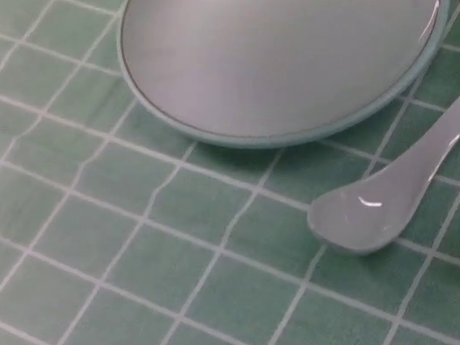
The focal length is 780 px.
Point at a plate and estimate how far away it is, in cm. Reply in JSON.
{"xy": [279, 42], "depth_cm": 43.0}
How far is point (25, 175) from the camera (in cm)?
43.2
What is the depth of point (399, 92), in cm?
39.2
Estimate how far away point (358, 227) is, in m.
0.376
